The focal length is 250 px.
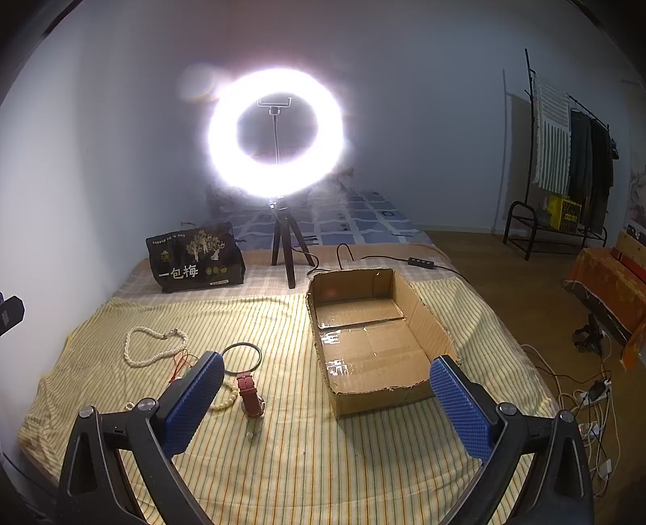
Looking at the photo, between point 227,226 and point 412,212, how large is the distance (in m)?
1.661

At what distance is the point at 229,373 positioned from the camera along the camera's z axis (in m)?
0.338

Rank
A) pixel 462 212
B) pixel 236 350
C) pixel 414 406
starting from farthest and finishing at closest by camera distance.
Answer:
pixel 462 212, pixel 236 350, pixel 414 406

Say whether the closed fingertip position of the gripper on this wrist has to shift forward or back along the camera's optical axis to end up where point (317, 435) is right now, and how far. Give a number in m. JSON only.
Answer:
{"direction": "forward", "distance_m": 0.127}

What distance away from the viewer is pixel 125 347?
0.358 metres

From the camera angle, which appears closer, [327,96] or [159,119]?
[327,96]

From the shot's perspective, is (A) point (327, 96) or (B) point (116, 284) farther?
(B) point (116, 284)

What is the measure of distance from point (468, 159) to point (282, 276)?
1863mm

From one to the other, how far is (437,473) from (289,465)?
0.555ft

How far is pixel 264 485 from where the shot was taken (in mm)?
197

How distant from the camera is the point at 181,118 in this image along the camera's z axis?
0.826 m

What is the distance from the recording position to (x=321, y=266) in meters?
0.638

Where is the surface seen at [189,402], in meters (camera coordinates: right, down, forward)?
(-0.048, 0.044, 0.072)

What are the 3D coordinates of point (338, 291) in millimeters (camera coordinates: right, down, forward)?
(25, 20, 479)

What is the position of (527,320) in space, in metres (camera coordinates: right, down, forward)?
(0.962, 0.187, 0.878)

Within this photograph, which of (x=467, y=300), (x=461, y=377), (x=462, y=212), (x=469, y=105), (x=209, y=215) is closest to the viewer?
(x=461, y=377)

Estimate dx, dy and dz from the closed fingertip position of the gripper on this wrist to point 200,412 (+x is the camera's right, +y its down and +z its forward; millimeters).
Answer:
(-49, 15, -51)

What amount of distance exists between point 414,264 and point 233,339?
1.558 feet

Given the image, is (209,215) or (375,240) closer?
(375,240)

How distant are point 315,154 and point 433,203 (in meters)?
1.642

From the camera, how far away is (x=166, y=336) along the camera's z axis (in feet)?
1.313

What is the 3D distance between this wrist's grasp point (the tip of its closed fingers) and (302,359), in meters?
0.252

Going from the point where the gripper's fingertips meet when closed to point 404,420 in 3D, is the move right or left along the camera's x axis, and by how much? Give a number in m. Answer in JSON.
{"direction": "right", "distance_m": 0.098}

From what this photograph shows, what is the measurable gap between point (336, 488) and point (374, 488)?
0.133 ft

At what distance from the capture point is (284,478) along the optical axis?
20.7 centimetres

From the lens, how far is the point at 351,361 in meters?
0.353

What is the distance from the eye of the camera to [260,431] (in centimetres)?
26.0
